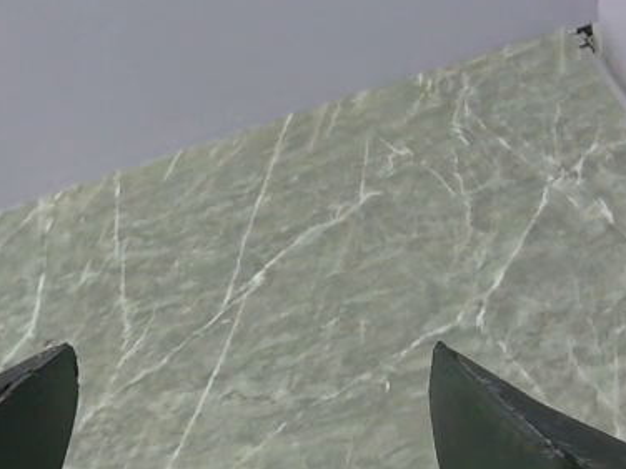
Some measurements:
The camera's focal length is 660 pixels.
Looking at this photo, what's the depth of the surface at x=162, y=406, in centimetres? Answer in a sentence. Looking through the camera, the surface at x=162, y=406 is about 55.3 cm away.
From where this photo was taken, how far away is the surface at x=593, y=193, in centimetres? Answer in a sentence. Relative to the camera, the surface at x=593, y=193 sits at a depth of 57.6 cm.
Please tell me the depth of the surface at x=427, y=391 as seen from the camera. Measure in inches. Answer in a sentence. In this image, the depth of the surface at x=427, y=391 is roughly 19.1 in.
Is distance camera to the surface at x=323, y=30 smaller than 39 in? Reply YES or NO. YES
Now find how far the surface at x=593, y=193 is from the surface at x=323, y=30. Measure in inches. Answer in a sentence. The segment joining the surface at x=323, y=30 and the surface at x=593, y=193 has a length of 13.9 in.
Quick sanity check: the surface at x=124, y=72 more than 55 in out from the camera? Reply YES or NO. NO
